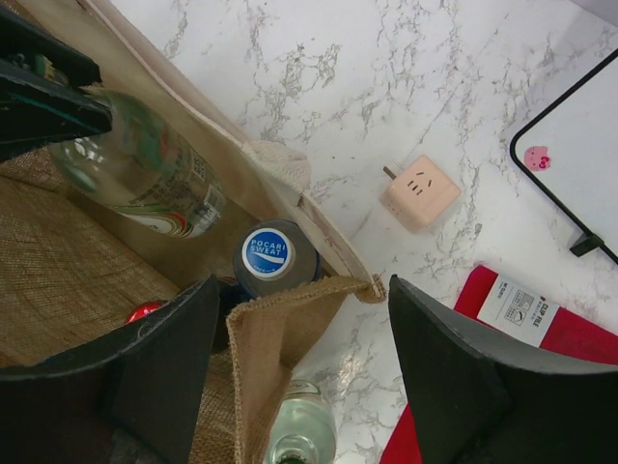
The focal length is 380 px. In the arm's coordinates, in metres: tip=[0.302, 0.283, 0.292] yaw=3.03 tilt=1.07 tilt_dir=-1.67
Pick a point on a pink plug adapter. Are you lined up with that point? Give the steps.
Pink plug adapter: pixel (421, 192)
Where the gripper would land if lowered vertically: (305, 289)
Error right in the picture ≈ 0.111 m
Error up in the picture ≈ 0.104 m
Picture right, in the arm's axes = (cos(yaw), sin(yaw)) = (cos(3.03), sin(3.03)) = (-0.994, 0.111)
Picture up, in the arm's axes = (-sin(yaw), cos(yaw)) = (-0.111, -0.994)
Move = error right × picture right + error up × picture up = 0.111 × (-0.994, 0.111) + 0.104 × (-0.111, -0.994) = (-0.122, -0.091) m
New position = tip + move = (0.302, 0.283) + (-0.122, -0.091) = (0.180, 0.192) m
Length of the move = √((-0.122)² + (-0.091)²) = 0.152 m
Lined up (within 0.02 m)? 0.152 ≥ 0.02, so no
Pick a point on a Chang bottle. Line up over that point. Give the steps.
Chang bottle: pixel (138, 169)
Where the gripper would land if lowered vertically: (305, 289)
Error right in the picture ≈ -0.092 m
Error up in the picture ≈ 0.067 m
Picture right, in the arm's axes = (cos(yaw), sin(yaw)) = (cos(3.03), sin(3.03)) = (-0.994, 0.111)
Picture up, in the arm's axes = (-sin(yaw), cos(yaw)) = (-0.111, -0.994)
Move = error right × picture right + error up × picture up = -0.092 × (-0.994, 0.111) + 0.067 × (-0.111, -0.994) = (0.084, -0.077) m
New position = tip + move = (0.302, 0.283) + (0.084, -0.077) = (0.386, 0.206) m
Length of the move = √(0.084² + (-0.077)²) = 0.114 m
Lined up before moving (within 0.02 m)? 0.114 ≥ 0.02, so no
